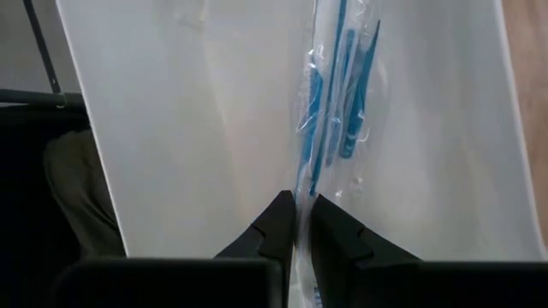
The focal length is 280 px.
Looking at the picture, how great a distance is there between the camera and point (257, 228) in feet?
0.239

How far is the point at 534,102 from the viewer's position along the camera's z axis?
11.3 centimetres

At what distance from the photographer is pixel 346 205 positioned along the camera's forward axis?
0.482ft

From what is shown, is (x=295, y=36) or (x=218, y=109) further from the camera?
(x=218, y=109)

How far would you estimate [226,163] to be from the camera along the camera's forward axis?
0.168 m

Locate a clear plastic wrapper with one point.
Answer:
[330,94]

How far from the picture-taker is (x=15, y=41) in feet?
4.926

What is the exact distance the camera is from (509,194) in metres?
0.121

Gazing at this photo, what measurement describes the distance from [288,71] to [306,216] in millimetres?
84

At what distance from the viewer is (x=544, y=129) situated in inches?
4.48

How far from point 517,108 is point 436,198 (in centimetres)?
5.0

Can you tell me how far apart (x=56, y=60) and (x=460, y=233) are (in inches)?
71.36

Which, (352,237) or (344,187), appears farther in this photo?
(344,187)

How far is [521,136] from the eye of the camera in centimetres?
11.7

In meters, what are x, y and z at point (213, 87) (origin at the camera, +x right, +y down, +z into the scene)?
(-0.036, -0.040, 0.166)

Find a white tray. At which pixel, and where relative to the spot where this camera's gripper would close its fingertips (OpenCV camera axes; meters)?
(214, 128), offset (-0.046, -0.034, 0.056)

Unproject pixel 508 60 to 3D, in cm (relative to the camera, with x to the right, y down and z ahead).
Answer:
(9.8, -3.9, 11.4)

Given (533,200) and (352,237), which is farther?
(533,200)

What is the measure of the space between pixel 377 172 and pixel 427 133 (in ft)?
0.097
